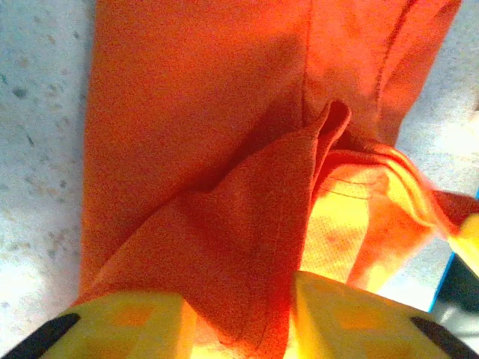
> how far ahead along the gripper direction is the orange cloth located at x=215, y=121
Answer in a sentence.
Measured along the approach axis, the fingertips are short of the orange cloth located at x=215, y=121 by 5.4 centimeters.
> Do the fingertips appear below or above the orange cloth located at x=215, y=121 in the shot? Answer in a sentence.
The fingertips appear below the orange cloth located at x=215, y=121 in the shot.
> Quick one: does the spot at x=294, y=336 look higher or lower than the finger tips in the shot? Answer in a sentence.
The spot at x=294, y=336 is lower in the shot.
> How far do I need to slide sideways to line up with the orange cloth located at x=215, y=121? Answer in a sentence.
Taken left-right from the claw, the orange cloth located at x=215, y=121 is located 1.3 centimeters left.
